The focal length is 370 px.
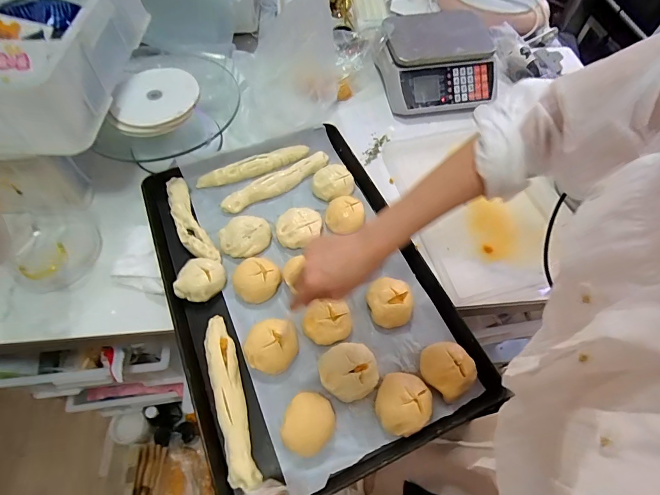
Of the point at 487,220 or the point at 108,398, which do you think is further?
the point at 108,398

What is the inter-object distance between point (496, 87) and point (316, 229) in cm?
54.7

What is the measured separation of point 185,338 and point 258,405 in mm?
149

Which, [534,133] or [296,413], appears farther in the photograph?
[296,413]

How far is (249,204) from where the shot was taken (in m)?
0.698

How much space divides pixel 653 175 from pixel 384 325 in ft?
1.309

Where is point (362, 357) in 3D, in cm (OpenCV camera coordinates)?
(4.6, 15.7, 52.4)

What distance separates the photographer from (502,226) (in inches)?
26.98

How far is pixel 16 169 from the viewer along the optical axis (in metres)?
0.592

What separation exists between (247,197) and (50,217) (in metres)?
0.364

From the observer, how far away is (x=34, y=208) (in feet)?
2.175

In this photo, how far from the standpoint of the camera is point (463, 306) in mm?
595

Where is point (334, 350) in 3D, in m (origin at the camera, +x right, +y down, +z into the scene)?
(0.006, 0.148, 0.530)

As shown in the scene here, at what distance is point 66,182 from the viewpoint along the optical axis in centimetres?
64.2

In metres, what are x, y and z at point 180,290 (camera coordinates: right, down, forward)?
(-0.236, 0.068, 0.578)

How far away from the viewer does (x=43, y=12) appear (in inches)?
24.57

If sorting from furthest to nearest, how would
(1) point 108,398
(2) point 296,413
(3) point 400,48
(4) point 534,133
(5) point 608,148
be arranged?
(1) point 108,398 > (3) point 400,48 > (2) point 296,413 > (4) point 534,133 > (5) point 608,148

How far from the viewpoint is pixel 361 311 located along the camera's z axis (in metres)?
0.567

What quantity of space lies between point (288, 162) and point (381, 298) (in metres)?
0.358

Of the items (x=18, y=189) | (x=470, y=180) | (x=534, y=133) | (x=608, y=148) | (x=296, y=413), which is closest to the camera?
(x=608, y=148)

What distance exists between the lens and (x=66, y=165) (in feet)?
2.157

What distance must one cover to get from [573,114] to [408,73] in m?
0.570

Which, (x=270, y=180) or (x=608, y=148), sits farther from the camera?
(x=270, y=180)
